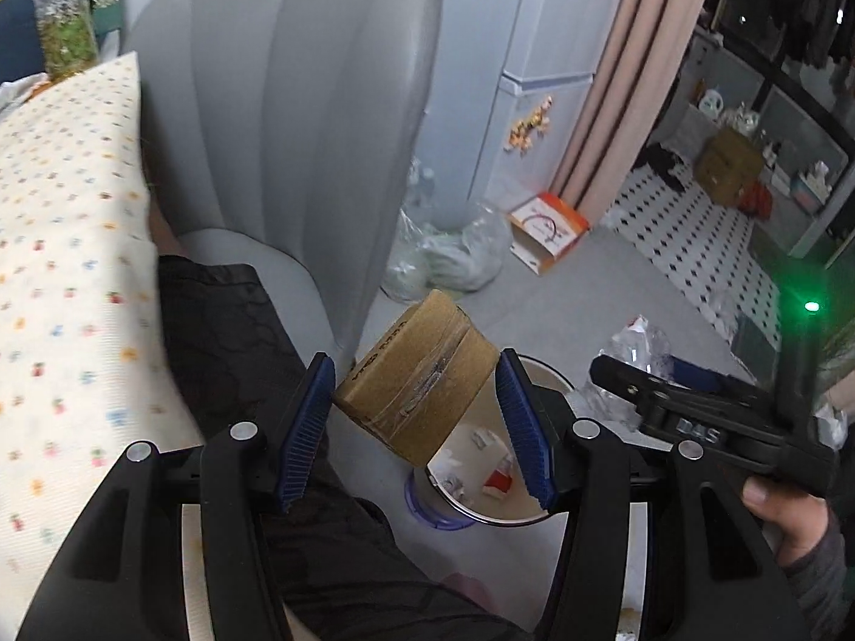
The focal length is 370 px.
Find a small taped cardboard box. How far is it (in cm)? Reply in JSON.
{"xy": [411, 390], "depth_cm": 10.5}
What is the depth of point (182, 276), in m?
0.387
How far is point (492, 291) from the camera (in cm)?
110.1
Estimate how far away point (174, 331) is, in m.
0.326
